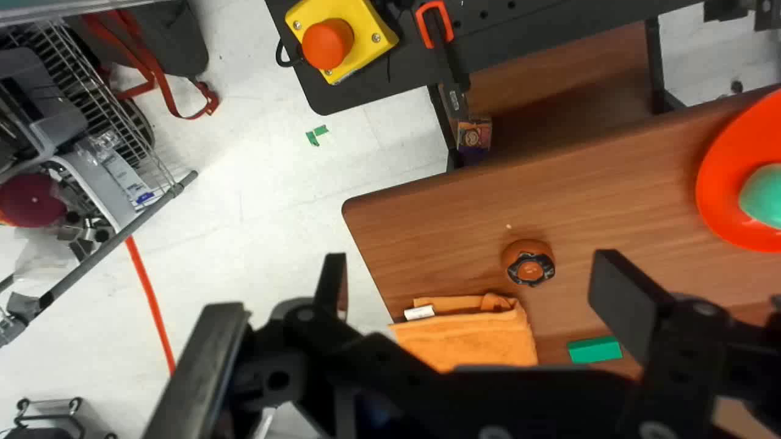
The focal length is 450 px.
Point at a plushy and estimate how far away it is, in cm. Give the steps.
Position in the image: (764, 195)
Edges: (760, 169), (760, 222)
Apparent size = 222 − 169 = 53 px
Real size ≈ 5.2 cm
Distance = focal length × real size ÷ apparent size = 450 × 5.2 ÷ 53 = 44.2 cm
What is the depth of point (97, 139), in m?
1.335
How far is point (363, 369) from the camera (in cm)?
8.7
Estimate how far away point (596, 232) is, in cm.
52.0
